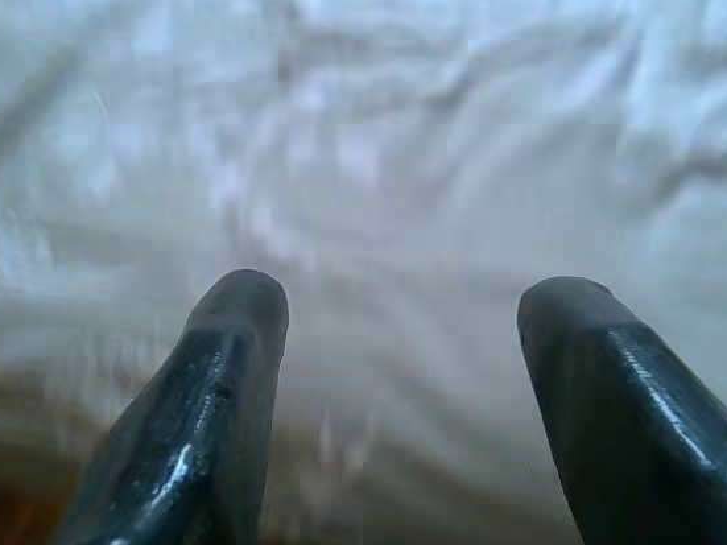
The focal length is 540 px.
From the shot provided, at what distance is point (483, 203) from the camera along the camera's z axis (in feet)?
1.162

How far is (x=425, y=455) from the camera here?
11.66 inches

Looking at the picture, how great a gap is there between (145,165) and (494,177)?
0.770ft

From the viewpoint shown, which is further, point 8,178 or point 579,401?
point 8,178

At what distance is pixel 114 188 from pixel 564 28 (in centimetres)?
36.5

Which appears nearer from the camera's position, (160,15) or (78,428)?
(78,428)

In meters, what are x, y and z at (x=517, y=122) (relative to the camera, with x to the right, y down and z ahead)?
(0.111, -0.109, 0.384)

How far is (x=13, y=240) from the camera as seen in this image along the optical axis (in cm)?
32.7

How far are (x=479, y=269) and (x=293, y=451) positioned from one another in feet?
0.512

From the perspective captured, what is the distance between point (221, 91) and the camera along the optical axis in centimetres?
38.1

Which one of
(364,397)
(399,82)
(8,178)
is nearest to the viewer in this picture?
(364,397)

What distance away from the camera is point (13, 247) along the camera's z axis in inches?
12.80

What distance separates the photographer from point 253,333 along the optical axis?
2.96 inches

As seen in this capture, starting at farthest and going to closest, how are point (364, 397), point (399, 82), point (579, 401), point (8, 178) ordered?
1. point (399, 82)
2. point (8, 178)
3. point (364, 397)
4. point (579, 401)

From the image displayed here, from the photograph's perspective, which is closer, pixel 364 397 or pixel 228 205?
pixel 364 397

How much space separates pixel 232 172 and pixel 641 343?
320 mm

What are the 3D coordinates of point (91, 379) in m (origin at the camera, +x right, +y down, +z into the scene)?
(-0.157, 0.061, 0.304)

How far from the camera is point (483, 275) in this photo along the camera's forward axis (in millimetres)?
333

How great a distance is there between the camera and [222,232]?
33.6 centimetres

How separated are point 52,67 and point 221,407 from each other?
0.412 meters

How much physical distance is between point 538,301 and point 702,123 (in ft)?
1.273

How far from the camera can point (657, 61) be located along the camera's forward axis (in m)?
0.418

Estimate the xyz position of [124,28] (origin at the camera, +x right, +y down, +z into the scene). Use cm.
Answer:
(-18.1, -18.5, 39.8)
